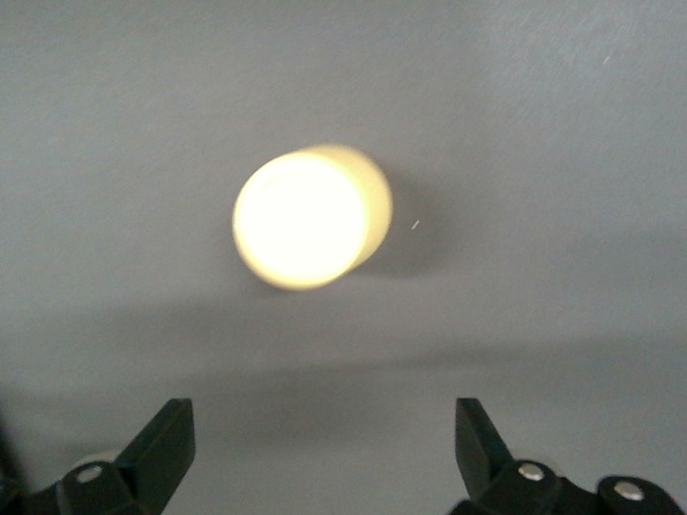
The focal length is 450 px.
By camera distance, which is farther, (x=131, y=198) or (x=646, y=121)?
(x=131, y=198)

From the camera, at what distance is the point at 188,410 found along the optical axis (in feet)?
0.49

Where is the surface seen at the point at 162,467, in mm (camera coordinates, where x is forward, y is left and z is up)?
(128, 52, -60)

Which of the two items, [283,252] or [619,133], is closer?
[283,252]

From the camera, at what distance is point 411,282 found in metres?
0.27

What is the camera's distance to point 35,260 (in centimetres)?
29.2

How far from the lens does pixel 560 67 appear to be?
246mm

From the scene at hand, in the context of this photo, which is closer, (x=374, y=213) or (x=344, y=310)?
(x=374, y=213)

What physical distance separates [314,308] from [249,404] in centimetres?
8.0

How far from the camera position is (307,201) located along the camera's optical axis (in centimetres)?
18.5

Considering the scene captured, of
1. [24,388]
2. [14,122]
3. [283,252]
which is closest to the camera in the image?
[283,252]

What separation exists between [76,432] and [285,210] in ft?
0.82

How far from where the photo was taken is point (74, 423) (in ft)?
1.02

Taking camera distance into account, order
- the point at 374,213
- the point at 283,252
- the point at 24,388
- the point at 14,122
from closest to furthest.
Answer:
the point at 283,252 < the point at 374,213 < the point at 14,122 < the point at 24,388

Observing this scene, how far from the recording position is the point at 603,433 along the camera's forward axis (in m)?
0.28

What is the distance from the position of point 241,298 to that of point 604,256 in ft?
0.73

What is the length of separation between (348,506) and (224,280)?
0.576ft

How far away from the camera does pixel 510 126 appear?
254 mm

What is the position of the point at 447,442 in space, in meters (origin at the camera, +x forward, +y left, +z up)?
(0.290, -0.068, -0.121)

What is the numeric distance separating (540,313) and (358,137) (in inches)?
6.01

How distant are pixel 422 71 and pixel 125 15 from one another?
0.580 ft

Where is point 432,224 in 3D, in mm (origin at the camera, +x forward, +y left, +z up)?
(267, -53, 20)

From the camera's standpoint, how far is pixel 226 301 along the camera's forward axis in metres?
0.29
